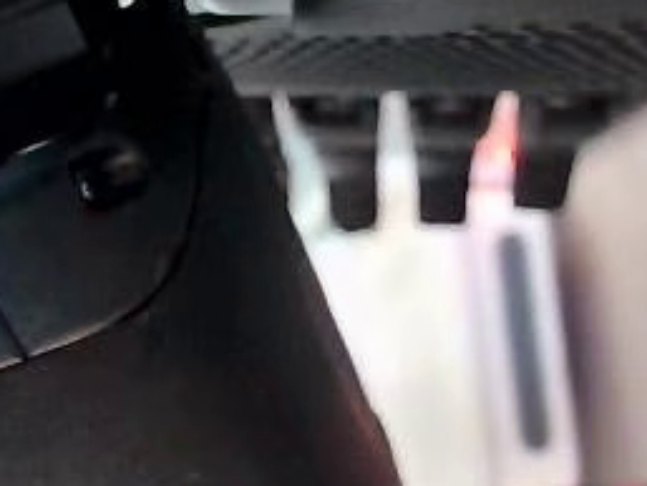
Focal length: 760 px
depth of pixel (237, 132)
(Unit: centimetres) 6.3 centimetres
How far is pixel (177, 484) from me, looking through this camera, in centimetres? 6.7 centimetres
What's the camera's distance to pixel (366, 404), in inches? 3.1 inches
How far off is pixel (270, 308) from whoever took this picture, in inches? 2.6 inches
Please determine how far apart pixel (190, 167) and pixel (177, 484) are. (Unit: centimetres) 2.9 centimetres
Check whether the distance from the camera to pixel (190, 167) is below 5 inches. yes
